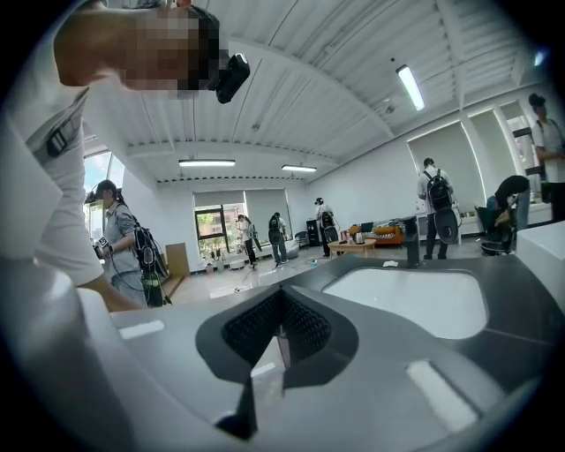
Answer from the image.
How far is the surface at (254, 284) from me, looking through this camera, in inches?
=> 95.7 inches
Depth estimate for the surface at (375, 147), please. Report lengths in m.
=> 3.127 metres
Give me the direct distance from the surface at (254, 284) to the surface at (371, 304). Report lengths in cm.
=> 249.5 centimetres
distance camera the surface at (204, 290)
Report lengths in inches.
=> 91.6 inches
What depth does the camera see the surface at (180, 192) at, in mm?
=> 3619 millimetres
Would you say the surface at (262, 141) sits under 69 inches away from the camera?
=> nope
